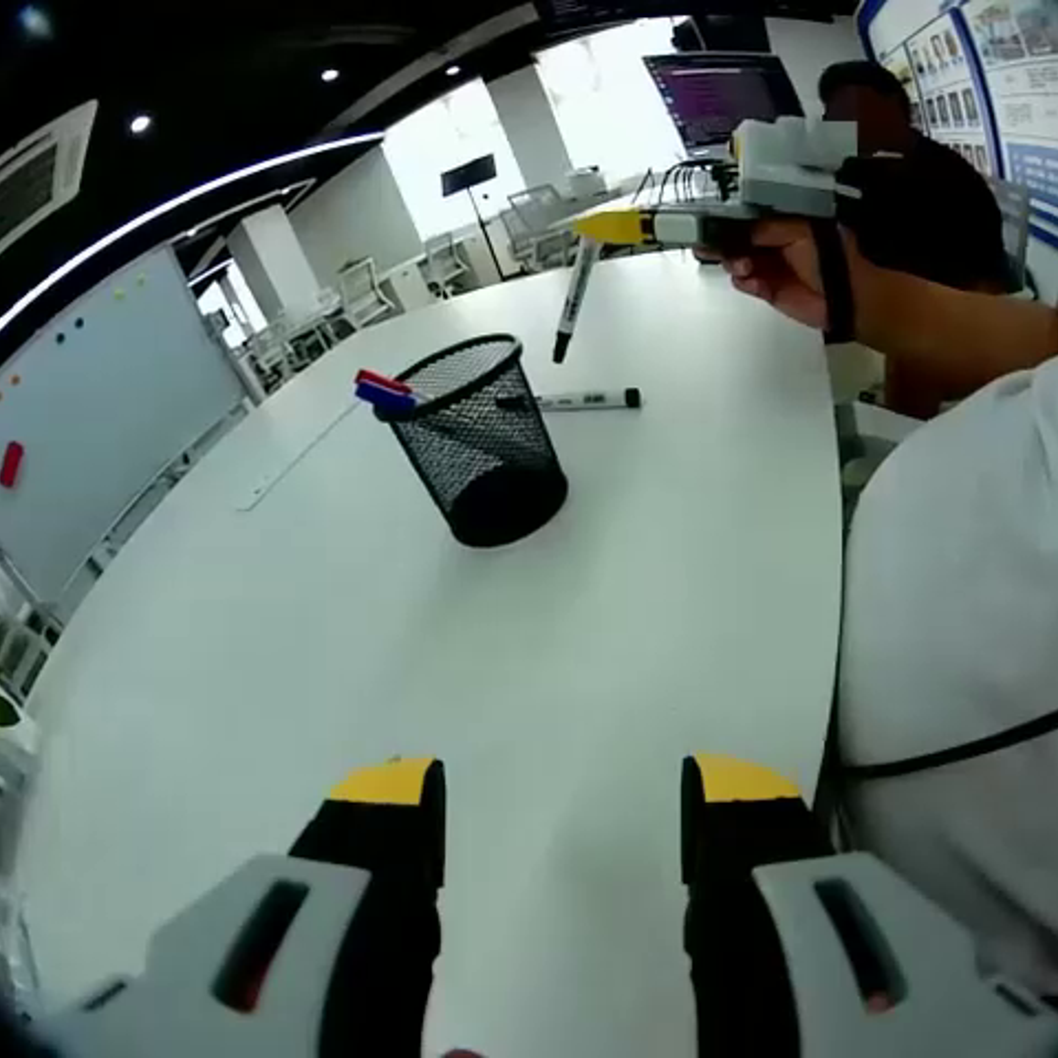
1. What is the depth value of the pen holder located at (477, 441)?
The pen holder located at (477, 441) sits 23.0 cm from the camera.
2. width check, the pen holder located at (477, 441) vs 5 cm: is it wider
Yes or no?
yes
